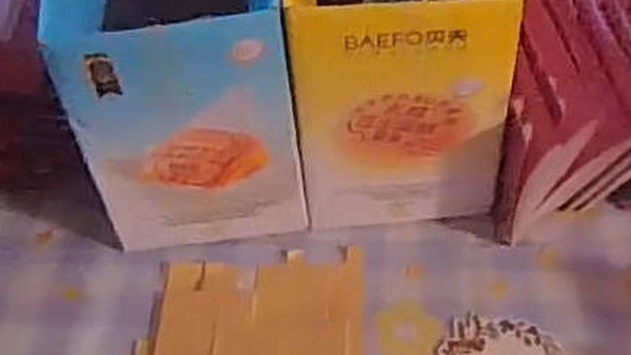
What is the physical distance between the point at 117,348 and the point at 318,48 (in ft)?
0.632

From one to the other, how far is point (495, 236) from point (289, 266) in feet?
0.394

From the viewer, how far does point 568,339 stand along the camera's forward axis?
16.73 inches

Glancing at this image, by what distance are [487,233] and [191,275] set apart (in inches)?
6.81

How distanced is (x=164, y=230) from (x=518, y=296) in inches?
7.94

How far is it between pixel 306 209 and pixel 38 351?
0.538 ft

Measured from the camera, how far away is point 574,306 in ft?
1.440

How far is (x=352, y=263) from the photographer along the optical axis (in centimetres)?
46.5

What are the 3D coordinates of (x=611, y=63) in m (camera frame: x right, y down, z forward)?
(0.169, -0.065, 0.461)

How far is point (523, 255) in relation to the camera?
464 millimetres

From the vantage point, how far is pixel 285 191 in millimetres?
459

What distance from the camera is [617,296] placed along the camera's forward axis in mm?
440

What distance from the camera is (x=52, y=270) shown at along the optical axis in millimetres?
478

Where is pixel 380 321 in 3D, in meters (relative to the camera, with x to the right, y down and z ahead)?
(0.035, 0.077, 0.439)

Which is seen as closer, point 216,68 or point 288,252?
point 216,68

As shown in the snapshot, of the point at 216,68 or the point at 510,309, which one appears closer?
the point at 216,68

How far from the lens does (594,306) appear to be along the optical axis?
438 millimetres

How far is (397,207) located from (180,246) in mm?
130

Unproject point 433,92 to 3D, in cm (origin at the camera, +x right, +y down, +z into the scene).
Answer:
(5.9, -4.2, 40.7)

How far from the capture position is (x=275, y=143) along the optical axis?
43.1cm
